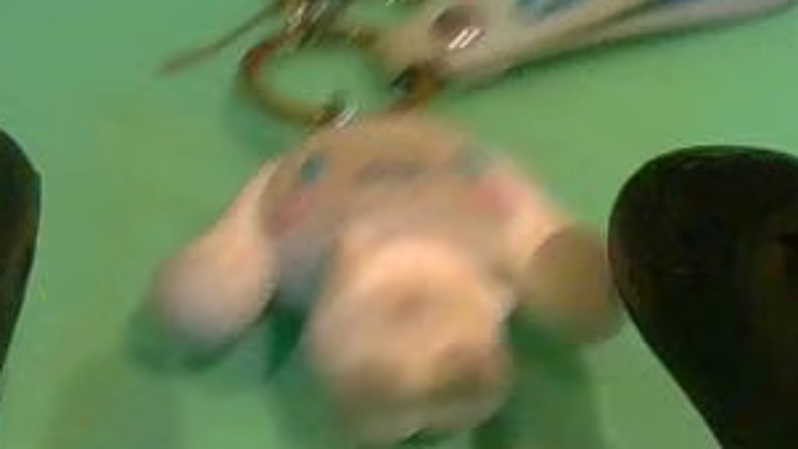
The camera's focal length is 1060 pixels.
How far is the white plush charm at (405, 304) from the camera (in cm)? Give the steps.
Real size ≈ 4.1 cm
Edges: (269, 164), (501, 402)
Size in pixels = √((501 − 269)² + (402 − 164)²) = 332 px
Depth = focal length × real size / size in pixels = 1060 × 4.1 / 332 = 13.1 cm
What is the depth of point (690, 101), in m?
0.158
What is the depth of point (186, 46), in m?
0.176
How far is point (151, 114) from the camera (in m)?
0.166
